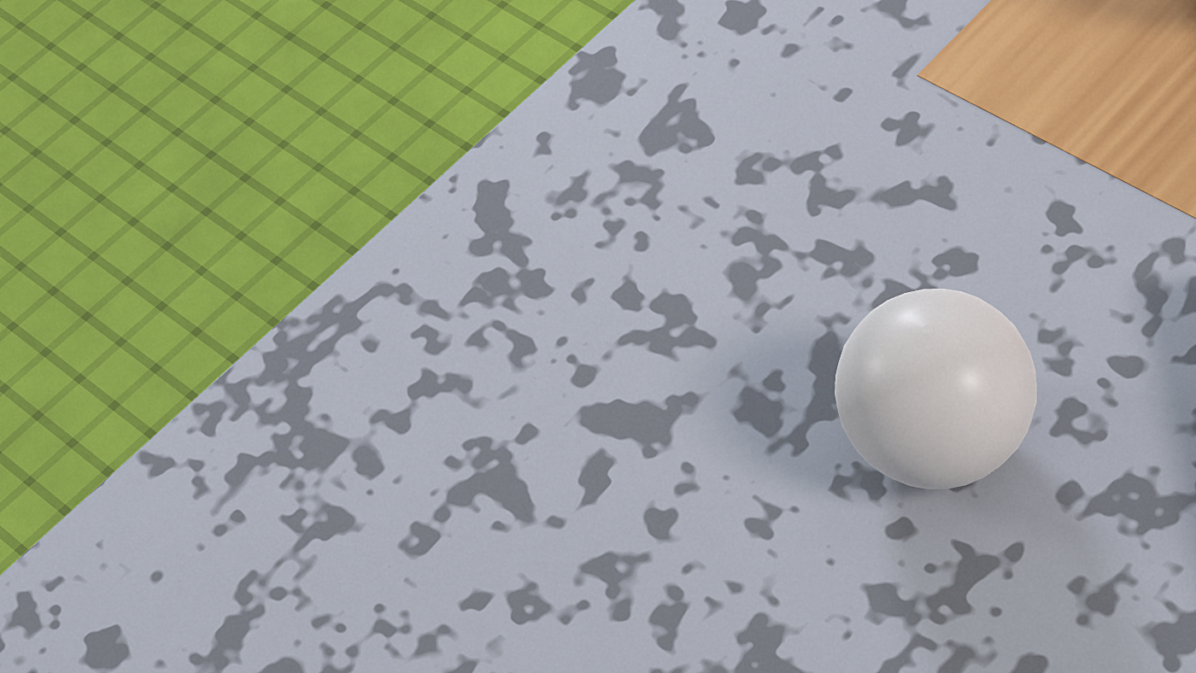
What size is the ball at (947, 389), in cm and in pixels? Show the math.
Actual span: about 3.9 cm
Edges: (835, 389), (1035, 389)
Apparent span = 1035 - 835 = 200 px
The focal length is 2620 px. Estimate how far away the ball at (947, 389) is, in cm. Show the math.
Depth = focal length * actual span / apparent span = 2620 * 3.9 / 200 = 51.1 cm
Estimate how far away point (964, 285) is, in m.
0.56
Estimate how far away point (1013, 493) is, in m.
0.53
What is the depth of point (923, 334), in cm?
50.4
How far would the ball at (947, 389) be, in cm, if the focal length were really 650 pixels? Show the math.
Depth = focal length * actual span / apparent span = 650 * 3.9 / 200 = 12.7 cm
